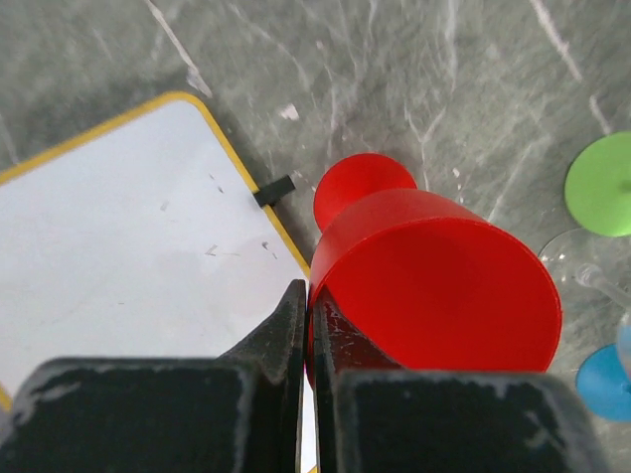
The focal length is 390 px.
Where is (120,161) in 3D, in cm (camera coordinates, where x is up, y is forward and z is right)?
(5.2, 26.7, -13.4)

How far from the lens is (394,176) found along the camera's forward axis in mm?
257

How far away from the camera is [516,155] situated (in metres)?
0.286

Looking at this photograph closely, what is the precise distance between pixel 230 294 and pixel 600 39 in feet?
1.016

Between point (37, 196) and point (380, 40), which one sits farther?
point (380, 40)

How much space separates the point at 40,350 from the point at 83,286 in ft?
0.152

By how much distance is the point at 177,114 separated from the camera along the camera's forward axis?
28.1 centimetres

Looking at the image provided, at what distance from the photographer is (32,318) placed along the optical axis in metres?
0.243

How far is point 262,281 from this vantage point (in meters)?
0.293

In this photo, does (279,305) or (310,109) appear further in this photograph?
(310,109)

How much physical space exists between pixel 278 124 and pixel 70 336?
0.686 ft

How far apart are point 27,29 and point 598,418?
1.898ft

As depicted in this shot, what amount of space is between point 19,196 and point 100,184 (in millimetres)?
48

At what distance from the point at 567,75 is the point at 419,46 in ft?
0.340

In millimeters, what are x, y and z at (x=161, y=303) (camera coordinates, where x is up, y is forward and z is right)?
(-47, 269, -107)

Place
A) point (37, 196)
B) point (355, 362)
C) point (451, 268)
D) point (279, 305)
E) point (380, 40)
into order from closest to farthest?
point (355, 362)
point (279, 305)
point (451, 268)
point (37, 196)
point (380, 40)

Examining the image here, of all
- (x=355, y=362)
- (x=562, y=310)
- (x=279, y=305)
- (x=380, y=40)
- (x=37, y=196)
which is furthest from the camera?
(x=562, y=310)

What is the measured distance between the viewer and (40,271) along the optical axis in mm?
246

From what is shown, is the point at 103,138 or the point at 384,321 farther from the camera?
the point at 103,138

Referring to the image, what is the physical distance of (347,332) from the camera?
94 millimetres

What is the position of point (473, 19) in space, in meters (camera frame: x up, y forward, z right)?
(0.151, 0.269, 0.110)

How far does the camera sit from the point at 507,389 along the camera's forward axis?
0.032m

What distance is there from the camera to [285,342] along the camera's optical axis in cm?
8.7
